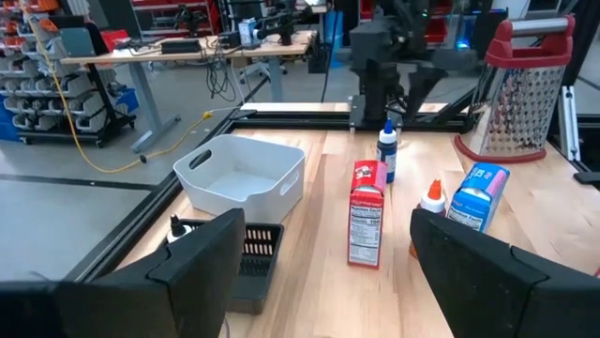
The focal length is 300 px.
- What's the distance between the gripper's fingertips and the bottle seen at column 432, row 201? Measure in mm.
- 290 mm
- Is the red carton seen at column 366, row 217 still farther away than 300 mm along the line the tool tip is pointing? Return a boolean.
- False
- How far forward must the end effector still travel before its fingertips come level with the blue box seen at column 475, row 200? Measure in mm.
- 191 mm
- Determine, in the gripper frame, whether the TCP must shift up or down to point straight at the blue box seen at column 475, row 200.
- Down
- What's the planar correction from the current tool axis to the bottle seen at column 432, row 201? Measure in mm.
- 144 mm right / 101 mm down
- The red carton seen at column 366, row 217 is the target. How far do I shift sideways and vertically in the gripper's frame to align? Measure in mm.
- 62 mm right / 113 mm down
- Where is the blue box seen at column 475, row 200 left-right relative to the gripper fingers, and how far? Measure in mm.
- 171 mm right
